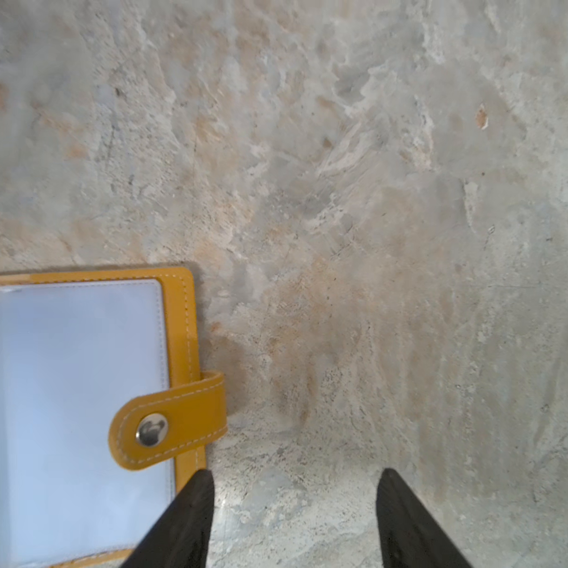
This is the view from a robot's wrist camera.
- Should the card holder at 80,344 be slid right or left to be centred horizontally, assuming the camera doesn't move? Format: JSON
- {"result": "right"}
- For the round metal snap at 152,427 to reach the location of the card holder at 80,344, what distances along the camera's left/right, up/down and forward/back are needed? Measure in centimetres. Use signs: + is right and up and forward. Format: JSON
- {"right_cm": -4, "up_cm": 2, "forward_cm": 2}
